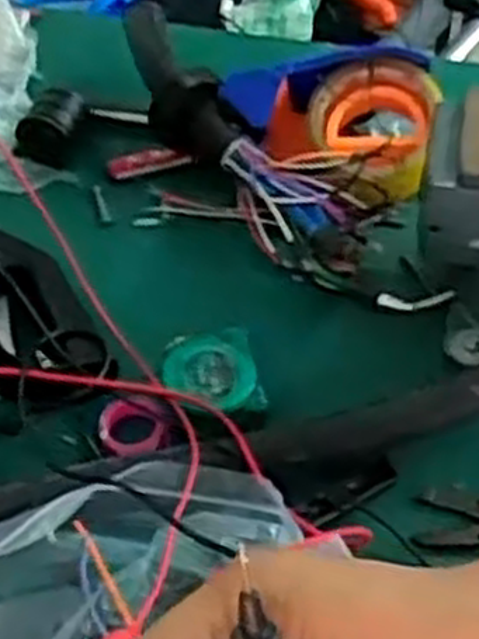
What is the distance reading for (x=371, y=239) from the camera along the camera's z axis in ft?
2.48

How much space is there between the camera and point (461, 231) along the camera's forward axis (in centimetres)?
66.4

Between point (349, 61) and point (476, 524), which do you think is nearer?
point (476, 524)

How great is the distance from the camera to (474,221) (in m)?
0.66

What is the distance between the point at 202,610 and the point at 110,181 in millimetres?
575

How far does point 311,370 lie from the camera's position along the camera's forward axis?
28.49 inches

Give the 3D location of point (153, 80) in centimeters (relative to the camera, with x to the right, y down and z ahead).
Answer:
(-6.4, -17.7, 83.6)

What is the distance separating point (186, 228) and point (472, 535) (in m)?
0.32

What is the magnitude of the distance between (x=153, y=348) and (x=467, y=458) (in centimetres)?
23.6

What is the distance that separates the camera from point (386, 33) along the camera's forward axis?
1115 mm

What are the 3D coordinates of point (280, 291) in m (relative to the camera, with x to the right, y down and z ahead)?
(0.028, -0.018, 0.745)

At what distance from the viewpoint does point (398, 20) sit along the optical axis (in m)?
1.14

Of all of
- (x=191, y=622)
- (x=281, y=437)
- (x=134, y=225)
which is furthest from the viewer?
(x=134, y=225)

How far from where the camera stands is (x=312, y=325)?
73.2 centimetres

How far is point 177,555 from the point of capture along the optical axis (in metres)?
0.54

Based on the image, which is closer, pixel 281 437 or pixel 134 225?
pixel 281 437

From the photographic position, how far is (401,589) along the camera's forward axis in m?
0.29

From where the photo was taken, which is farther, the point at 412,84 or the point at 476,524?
the point at 412,84

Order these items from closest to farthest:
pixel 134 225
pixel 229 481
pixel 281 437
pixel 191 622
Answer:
1. pixel 191 622
2. pixel 229 481
3. pixel 281 437
4. pixel 134 225

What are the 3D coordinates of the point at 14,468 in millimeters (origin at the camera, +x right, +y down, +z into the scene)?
(-144, 95, 675)

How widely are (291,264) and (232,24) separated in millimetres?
478

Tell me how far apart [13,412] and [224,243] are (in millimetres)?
198

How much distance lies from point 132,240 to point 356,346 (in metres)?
0.19
